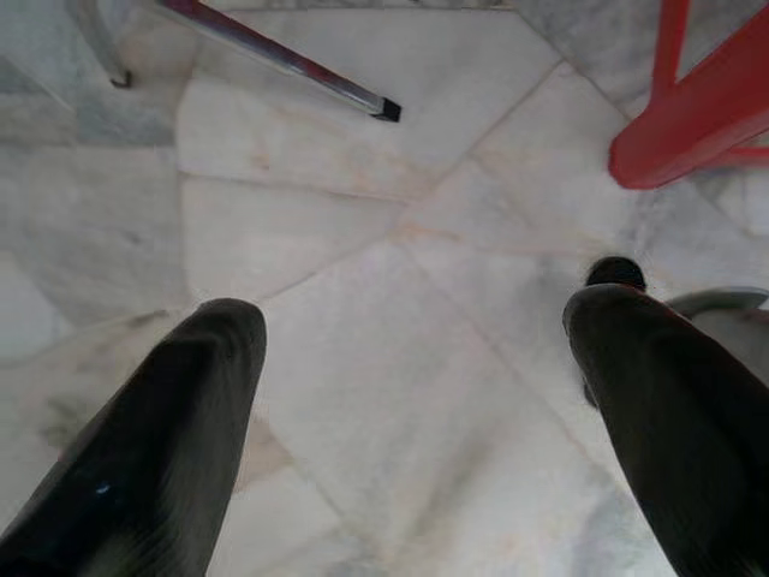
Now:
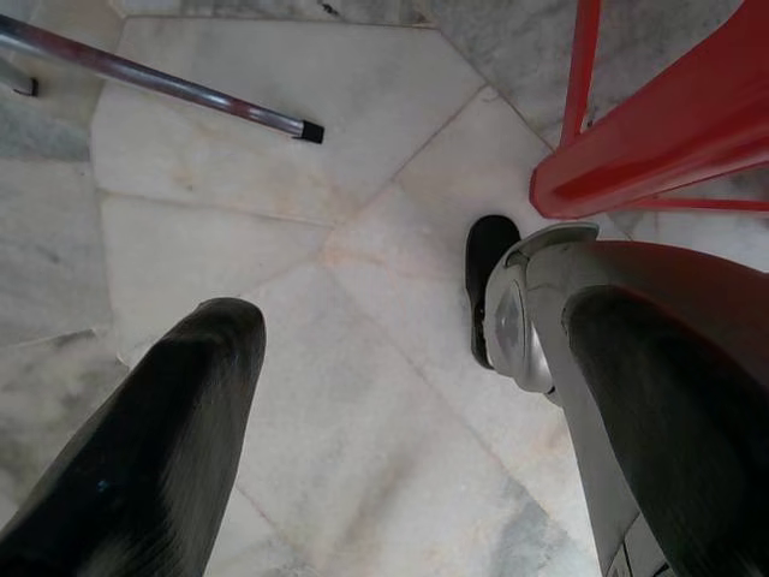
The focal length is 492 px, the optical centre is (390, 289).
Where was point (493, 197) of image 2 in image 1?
[571, 170]
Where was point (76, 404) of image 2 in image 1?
hidden
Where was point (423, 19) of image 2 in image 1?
[501, 2]
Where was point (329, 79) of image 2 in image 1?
[406, 61]
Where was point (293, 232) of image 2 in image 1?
[368, 209]
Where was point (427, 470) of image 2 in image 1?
[504, 456]
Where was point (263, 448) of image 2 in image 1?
[333, 431]
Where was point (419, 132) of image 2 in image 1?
[495, 109]
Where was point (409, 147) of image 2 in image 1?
[484, 123]
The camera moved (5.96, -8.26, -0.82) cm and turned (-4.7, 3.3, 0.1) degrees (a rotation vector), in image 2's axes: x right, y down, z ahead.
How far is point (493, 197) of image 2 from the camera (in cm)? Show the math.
Same point in image 1: (571, 170)
Lens distortion: small
Corrected for the turn = (571, 170) rotated by (4.7, -3.3, -0.1) degrees = (543, 129)
Shift in y = 129 - 197 = -68 px
Pixels from centre = 129 - 289 = -160 px
Depth = (focal length * move down - pixels from centre * move ahead) / shift = (492 * (-8.26) - (-160) * (-0.82)) / (-68) = (-4063.92 - 131.2) / (-68) = -4195.12 / (-68) = 61.7 cm
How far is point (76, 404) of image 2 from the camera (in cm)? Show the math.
Same point in image 1: hidden, so can't triangulate
Depth ≈ 68.1 cm
